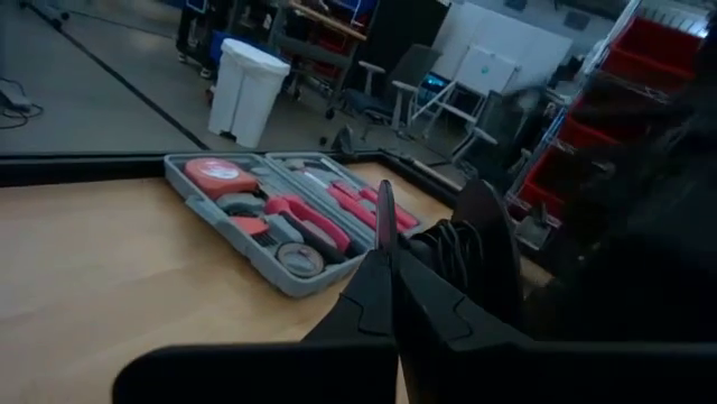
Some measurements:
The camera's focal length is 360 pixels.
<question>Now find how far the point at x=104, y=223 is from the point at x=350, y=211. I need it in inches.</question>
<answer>9.6 in</answer>
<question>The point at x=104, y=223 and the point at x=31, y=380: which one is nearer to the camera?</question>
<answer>the point at x=31, y=380</answer>
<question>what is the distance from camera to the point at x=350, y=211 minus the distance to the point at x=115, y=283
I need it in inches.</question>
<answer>7.9 in</answer>
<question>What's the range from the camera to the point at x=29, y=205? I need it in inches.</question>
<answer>10.2 in</answer>
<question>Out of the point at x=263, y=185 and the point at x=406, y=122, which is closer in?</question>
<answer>the point at x=263, y=185</answer>
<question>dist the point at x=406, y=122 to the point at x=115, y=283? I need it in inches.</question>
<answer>116.5 in</answer>
